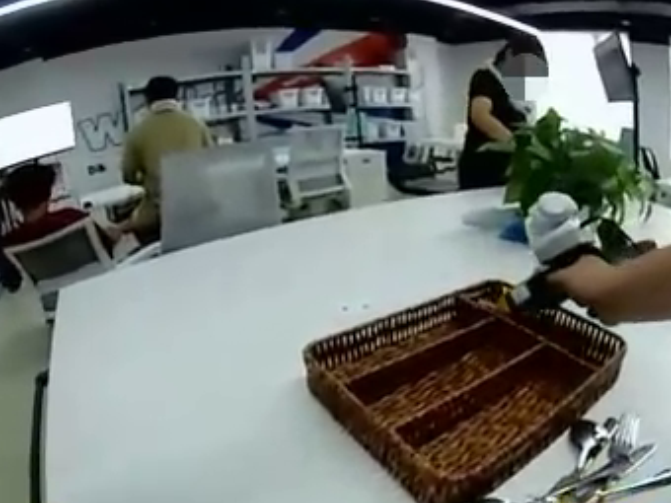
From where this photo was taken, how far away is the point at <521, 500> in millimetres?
295 millimeters
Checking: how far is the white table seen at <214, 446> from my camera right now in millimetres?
377 millimeters
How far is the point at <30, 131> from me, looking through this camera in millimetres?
2410 millimeters
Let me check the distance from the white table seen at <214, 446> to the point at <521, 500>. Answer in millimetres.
310 millimeters
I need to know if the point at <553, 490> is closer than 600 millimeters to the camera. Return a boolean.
True
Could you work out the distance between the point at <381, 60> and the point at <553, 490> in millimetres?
7096 millimeters
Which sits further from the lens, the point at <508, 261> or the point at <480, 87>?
The point at <480, 87>
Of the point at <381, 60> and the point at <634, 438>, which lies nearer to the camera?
The point at <634, 438>
